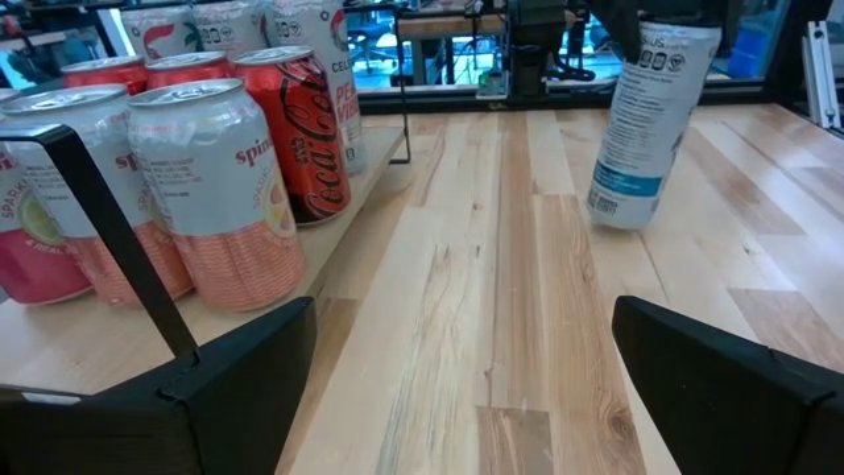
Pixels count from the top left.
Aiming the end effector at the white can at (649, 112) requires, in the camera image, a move up.
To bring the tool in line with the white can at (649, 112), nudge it right.
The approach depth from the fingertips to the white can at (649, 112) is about 0.231 m.
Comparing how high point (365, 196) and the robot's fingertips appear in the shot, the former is higher.
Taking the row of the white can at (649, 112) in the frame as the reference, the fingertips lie below it.
